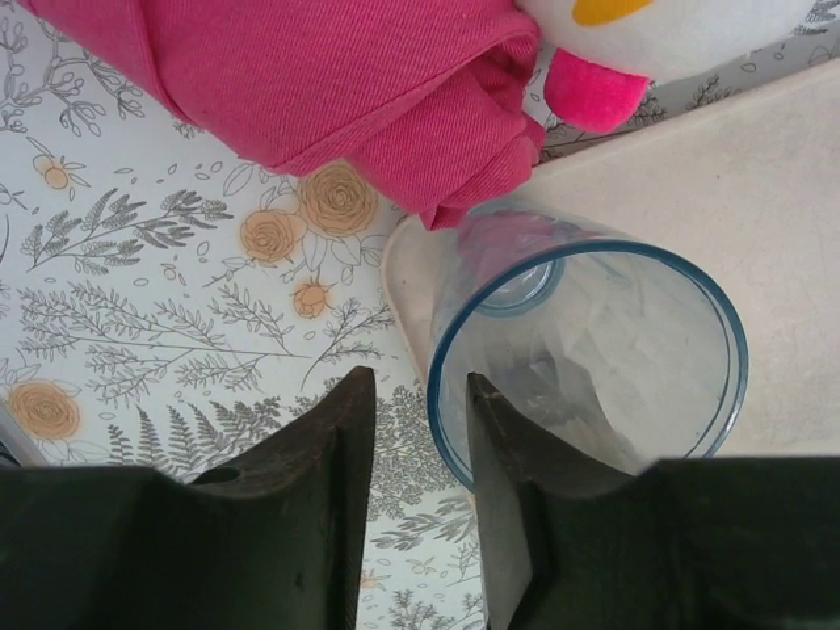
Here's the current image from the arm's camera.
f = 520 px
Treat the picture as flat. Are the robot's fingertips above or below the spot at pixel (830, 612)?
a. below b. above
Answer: b.
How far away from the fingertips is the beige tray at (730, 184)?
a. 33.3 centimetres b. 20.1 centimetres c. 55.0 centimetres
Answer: b.
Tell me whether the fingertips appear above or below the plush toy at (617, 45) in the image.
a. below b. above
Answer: a.
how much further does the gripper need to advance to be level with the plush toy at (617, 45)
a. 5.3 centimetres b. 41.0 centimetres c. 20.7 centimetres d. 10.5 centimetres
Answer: d.
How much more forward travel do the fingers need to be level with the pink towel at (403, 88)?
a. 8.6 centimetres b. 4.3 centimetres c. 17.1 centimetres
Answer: a.
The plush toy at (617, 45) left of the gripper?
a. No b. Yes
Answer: a.
